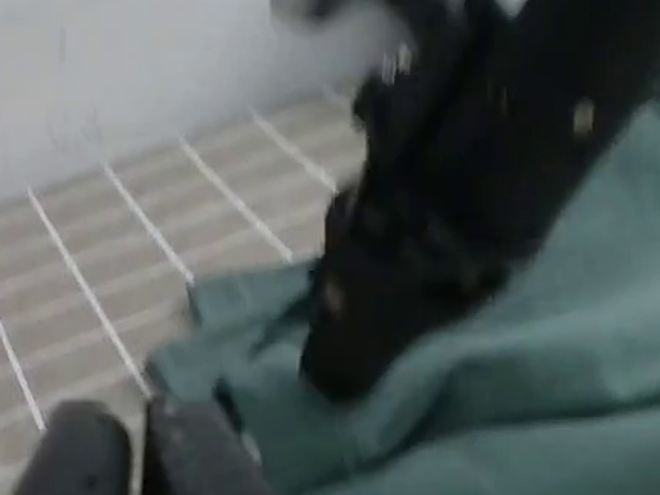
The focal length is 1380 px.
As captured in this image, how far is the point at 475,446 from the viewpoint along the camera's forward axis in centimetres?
47.3

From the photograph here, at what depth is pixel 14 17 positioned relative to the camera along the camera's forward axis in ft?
2.34

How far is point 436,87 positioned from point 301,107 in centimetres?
40.3

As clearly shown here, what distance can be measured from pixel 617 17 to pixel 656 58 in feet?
0.06

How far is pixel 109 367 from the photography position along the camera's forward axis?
1.992 feet

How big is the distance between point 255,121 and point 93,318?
203 mm

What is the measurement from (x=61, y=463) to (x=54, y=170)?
68.4 cm

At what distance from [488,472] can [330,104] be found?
1.220ft

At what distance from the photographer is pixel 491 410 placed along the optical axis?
48.0cm

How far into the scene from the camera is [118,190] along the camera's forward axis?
2.462 ft

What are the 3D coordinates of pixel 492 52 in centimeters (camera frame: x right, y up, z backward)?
(4.6, 5.5, -40.1)

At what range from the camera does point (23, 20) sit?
716mm

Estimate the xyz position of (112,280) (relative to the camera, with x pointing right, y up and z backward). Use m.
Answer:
(-0.105, -0.017, -0.669)

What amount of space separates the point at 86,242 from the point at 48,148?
0.269 ft

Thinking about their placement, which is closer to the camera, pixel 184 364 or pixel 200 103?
pixel 184 364

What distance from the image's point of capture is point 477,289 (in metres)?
0.44

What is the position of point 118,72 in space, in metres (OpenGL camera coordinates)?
(-0.117, 0.097, -0.758)

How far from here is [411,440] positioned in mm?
492

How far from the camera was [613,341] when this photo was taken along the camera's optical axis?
1.721ft
